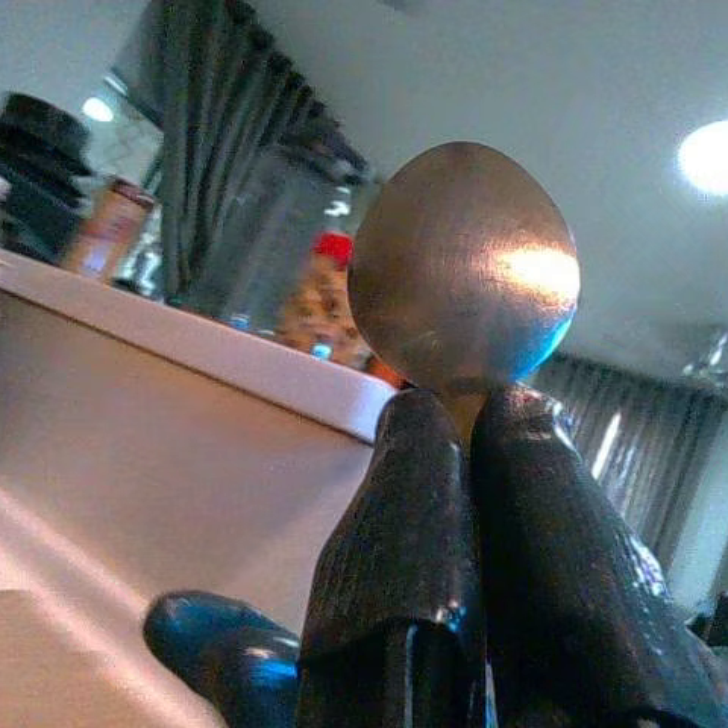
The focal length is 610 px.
- depth of the spoon bowl at (x=464, y=266)
Tell me briefly.
- The camera is 10.4 centimetres from the spoon bowl at (x=464, y=266).
- Jaw opening for the spoon bowl at (x=464, y=266)? Tell me briefly.
- Roughly 4.4 centimetres.
